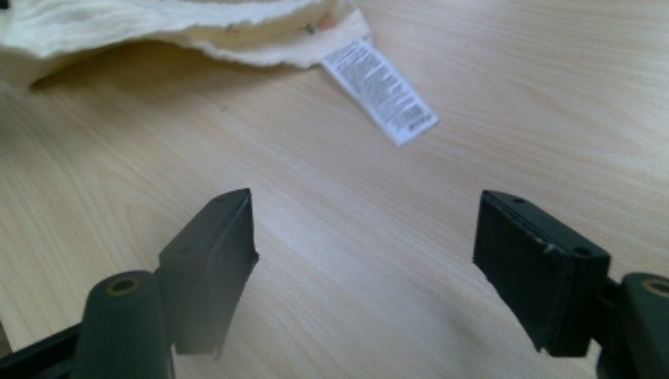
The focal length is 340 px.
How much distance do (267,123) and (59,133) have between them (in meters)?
0.152

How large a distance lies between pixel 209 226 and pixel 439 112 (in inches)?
5.84

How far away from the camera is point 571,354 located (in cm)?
7.0

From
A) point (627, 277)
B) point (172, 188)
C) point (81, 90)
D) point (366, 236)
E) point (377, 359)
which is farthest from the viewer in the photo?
point (81, 90)

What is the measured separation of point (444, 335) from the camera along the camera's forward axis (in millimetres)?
122

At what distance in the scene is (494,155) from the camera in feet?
0.539

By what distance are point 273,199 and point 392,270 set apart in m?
0.068

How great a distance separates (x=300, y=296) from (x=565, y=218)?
0.113 m

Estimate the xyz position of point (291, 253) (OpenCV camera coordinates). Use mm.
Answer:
(-19, 28, 151)

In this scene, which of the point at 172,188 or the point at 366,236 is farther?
the point at 172,188

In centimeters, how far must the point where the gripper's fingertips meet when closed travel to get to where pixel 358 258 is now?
3.9

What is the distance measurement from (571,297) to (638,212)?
0.105m

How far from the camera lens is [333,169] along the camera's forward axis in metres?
0.175

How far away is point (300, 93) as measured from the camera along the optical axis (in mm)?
216

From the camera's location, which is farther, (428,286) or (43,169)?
(43,169)

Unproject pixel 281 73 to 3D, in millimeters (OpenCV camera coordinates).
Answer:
(-35, -78, 233)

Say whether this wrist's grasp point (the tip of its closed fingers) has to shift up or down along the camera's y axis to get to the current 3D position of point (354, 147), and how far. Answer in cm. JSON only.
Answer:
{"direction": "up", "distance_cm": 2.8}

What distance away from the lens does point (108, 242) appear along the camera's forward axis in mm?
170

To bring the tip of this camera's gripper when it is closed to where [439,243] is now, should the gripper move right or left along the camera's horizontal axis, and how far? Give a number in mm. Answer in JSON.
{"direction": "right", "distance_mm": 35}

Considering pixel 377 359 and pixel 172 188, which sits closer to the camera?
pixel 377 359

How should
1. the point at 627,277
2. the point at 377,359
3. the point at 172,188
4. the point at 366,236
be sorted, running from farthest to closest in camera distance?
the point at 172,188 > the point at 366,236 > the point at 377,359 > the point at 627,277

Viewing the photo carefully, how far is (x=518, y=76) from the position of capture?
0.195 metres

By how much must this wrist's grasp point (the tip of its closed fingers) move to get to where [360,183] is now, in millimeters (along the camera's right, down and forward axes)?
(4, -9, 55)

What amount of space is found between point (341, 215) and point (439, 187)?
4.7 cm

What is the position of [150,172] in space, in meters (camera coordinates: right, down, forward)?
(-0.105, -0.009, 0.195)

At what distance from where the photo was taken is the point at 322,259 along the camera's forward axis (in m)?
0.147

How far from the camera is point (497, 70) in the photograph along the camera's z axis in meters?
0.200
